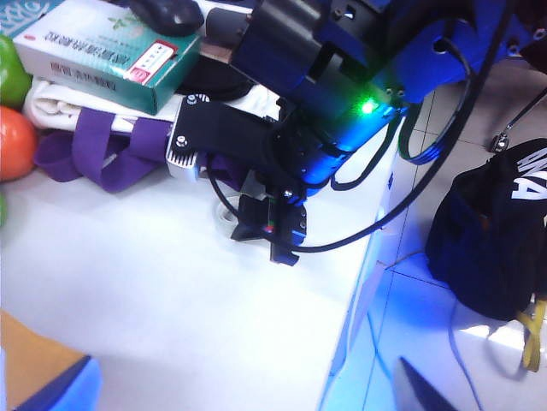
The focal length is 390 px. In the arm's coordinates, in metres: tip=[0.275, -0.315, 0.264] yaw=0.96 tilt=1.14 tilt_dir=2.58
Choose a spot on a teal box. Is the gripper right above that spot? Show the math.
Teal box: pixel (90, 46)
Where the gripper would land: below the image
Gap right in the image ≈ -0.195 m
Gap up in the image ≈ 0.326 m
Image right, in the arm's axes = (cos(yaw), sin(yaw)) = (cos(0.96), sin(0.96)) = (0.574, 0.819)
Image up, in the arm's axes = (-sin(yaw), cos(yaw)) = (-0.819, 0.574)
Move = gap right × image right + gap up × image up = -0.195 × (0.574, 0.819) + 0.326 × (-0.819, 0.574) = (-0.379, 0.027) m
Target = tip + move = (0.275, -0.315) + (-0.379, 0.027) = (-0.104, -0.288) m
Length of the move = √((-0.379)² + 0.027²) = 0.380 m
Lined up (within 0.02 m)? 0.380 ≥ 0.02, so no
